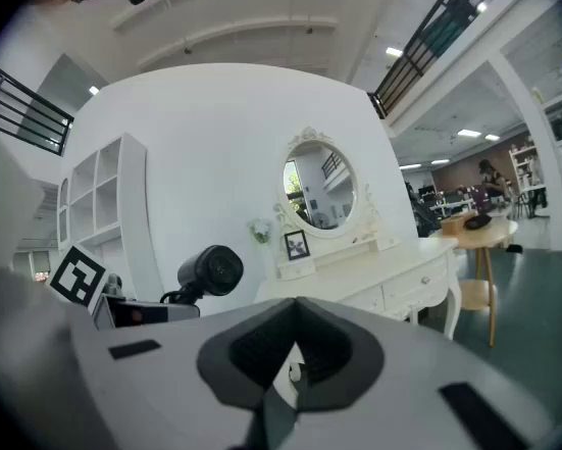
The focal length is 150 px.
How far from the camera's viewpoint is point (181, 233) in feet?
2.77

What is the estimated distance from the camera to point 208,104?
90.4 cm

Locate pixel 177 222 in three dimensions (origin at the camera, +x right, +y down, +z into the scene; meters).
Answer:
(-0.618, -0.007, 0.847)

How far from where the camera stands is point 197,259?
0.666 ft

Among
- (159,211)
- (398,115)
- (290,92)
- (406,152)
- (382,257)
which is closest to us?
(382,257)

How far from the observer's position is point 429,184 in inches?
156.94

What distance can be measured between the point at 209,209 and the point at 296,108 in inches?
35.66

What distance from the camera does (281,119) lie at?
91.8 cm

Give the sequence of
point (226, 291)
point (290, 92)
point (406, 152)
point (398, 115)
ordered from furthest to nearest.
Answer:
point (406, 152), point (398, 115), point (290, 92), point (226, 291)

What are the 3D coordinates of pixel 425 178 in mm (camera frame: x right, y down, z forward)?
(5160, -1650, 4002)

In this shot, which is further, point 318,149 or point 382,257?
point 318,149

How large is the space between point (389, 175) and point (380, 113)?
3715mm

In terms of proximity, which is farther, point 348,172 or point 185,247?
point 348,172

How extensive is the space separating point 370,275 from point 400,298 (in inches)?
6.06

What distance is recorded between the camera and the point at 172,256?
0.83 metres

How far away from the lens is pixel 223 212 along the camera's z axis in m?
0.87

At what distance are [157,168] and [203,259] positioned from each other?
1.06 meters

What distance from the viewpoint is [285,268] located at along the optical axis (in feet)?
2.46

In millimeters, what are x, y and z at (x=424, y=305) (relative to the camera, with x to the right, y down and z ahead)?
(585, 348, 444)

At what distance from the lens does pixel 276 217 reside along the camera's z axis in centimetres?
87.9

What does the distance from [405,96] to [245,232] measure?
4264mm

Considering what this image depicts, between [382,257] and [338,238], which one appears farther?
[338,238]

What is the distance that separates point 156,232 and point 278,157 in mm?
891
